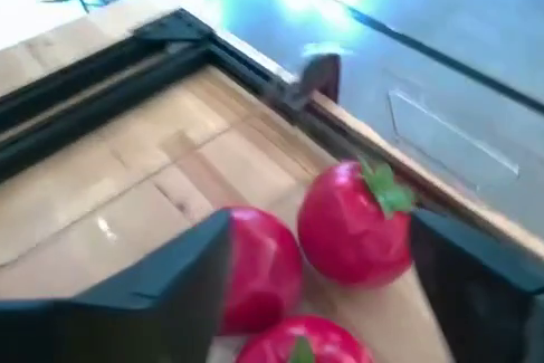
Looking at the gripper, is the red tomato @ (x=354, y=221) off to its left or its right? -> From what I can see, right.
how far is the red tomato @ (x=354, y=221) in front of gripper along the direction its pointing
Roughly is fine. -> 7 cm or so.
